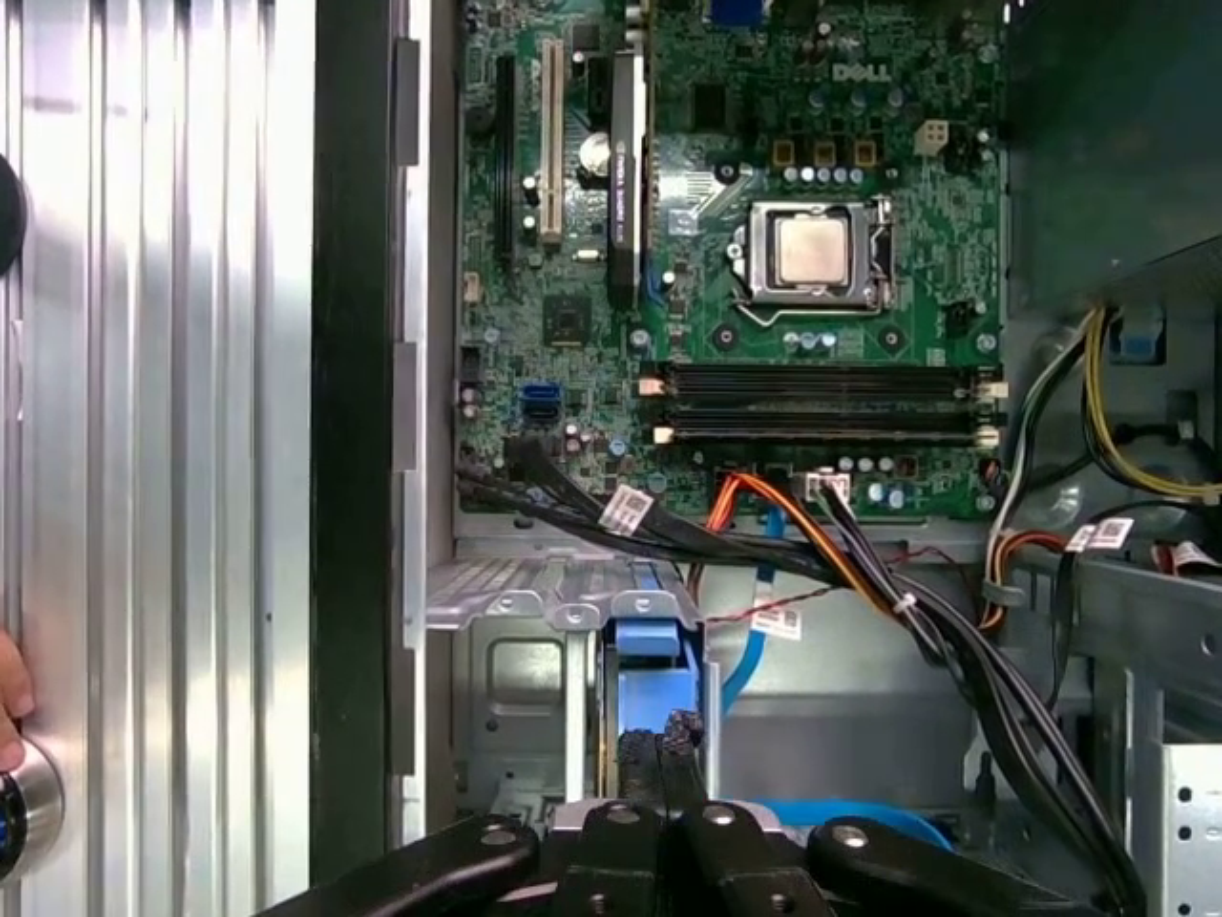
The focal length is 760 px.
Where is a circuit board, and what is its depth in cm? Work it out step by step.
Pixel: (795, 115)
Edges: (462, 249), (998, 262)
Span in pixels = sqrt((998 - 462)^2 + (262 - 249)^2) = 536 px
True span: about 24.2 cm
Depth = focal length * true span / span in pixels = 760 * 24.2 / 536 = 34.3 cm
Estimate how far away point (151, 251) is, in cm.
35.7
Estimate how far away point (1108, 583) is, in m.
0.262
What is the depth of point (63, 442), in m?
0.356
